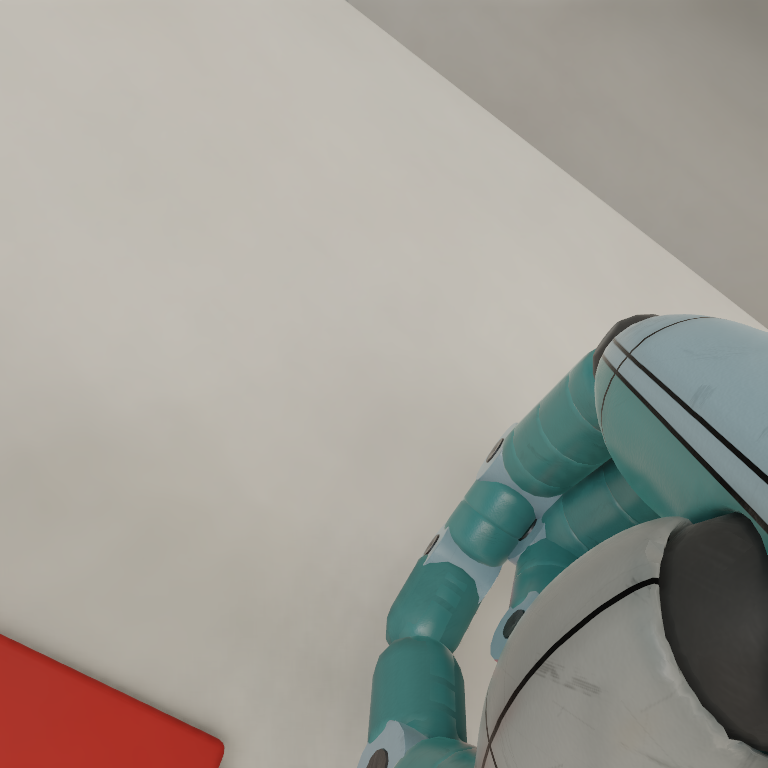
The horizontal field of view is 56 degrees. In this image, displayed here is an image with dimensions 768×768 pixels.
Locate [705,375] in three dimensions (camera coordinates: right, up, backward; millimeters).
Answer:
(46, 1, -104)

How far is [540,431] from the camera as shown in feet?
0.544

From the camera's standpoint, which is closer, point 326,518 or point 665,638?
point 665,638

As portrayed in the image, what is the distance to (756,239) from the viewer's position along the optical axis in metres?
1.281

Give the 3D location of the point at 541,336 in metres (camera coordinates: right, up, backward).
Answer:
(0.079, 0.024, -0.365)

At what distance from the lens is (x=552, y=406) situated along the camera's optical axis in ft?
0.527

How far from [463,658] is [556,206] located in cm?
32.7

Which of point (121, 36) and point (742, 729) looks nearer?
point (742, 729)

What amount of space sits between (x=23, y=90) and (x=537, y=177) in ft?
1.038

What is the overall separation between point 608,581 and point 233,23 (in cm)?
38.9

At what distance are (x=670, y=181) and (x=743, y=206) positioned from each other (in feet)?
0.428

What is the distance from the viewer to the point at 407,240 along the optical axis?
1.159 ft

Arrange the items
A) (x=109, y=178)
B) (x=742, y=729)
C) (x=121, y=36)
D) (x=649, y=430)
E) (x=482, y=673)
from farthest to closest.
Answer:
(x=121, y=36)
(x=109, y=178)
(x=482, y=673)
(x=649, y=430)
(x=742, y=729)

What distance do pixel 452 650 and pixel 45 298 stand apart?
0.160 meters

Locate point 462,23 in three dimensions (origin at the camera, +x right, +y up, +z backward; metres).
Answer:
(0.132, 0.604, -1.220)

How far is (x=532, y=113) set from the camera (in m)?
1.271

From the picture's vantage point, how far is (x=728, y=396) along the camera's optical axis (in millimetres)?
97

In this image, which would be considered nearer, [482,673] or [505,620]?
[505,620]

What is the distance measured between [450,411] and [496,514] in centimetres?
11.4

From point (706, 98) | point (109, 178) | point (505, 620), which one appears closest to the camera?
point (505, 620)

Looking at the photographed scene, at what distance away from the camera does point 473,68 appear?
1257 mm

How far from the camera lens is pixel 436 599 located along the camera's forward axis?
178 millimetres

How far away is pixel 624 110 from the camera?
122.3 centimetres
